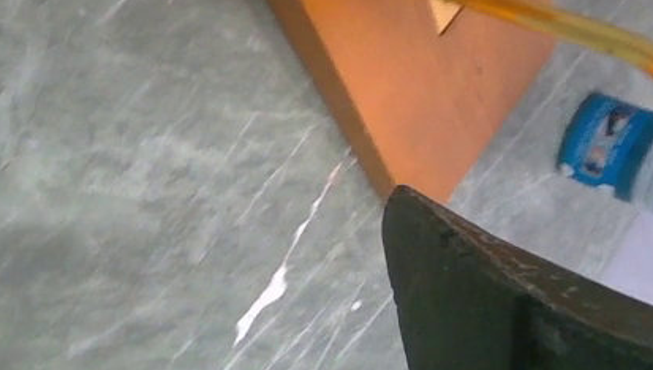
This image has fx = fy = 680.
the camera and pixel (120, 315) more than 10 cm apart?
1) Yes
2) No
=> 1
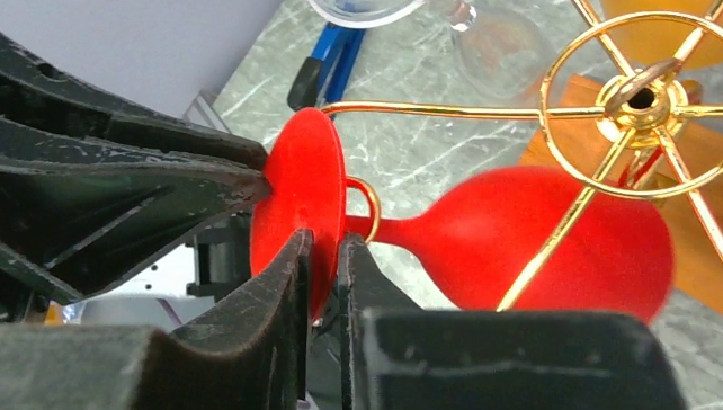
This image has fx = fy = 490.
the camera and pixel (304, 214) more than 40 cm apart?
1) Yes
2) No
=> 2
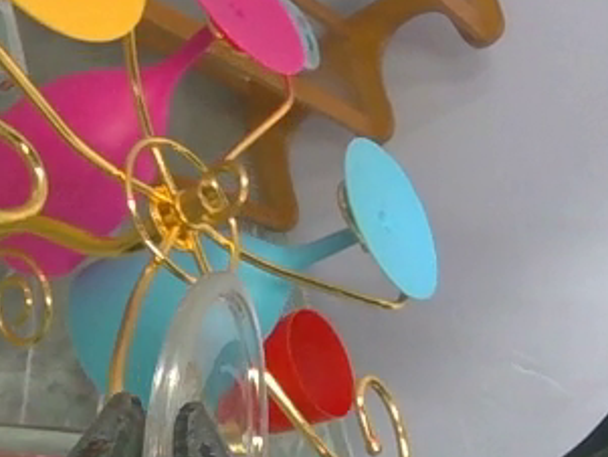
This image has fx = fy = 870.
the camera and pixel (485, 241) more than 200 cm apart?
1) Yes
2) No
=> 2
